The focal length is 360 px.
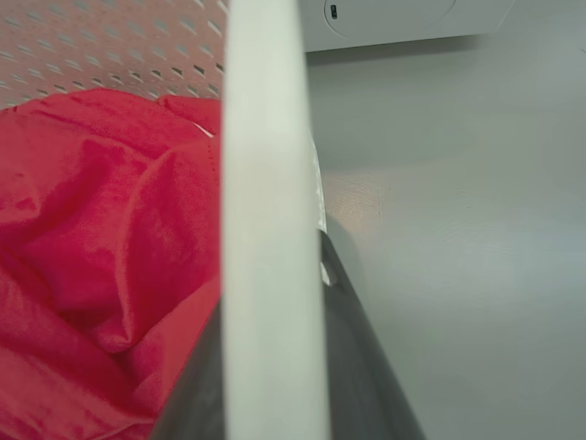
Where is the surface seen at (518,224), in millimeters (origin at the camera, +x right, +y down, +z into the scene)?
(177, 3, 279)

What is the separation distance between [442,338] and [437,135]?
0.460 ft

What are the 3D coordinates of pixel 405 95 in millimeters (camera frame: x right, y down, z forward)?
(76, -83, 243)

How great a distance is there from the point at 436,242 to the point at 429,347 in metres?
0.075

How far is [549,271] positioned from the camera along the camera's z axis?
0.287 m

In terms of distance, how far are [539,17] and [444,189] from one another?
0.623 feet

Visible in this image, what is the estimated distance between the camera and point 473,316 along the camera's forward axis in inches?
9.74

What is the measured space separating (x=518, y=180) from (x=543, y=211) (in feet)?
0.140

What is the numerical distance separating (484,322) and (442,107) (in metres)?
0.152

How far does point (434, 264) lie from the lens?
0.808 ft

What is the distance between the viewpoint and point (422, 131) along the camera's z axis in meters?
0.243

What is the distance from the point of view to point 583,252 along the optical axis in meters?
0.299

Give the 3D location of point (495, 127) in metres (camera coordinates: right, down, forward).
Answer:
(0.149, -0.068, 0.264)

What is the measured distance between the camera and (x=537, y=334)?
249 millimetres

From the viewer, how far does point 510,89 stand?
0.874 ft

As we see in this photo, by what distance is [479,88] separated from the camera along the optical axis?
0.847 feet

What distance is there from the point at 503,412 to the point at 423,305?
0.106 meters

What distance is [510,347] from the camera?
246mm
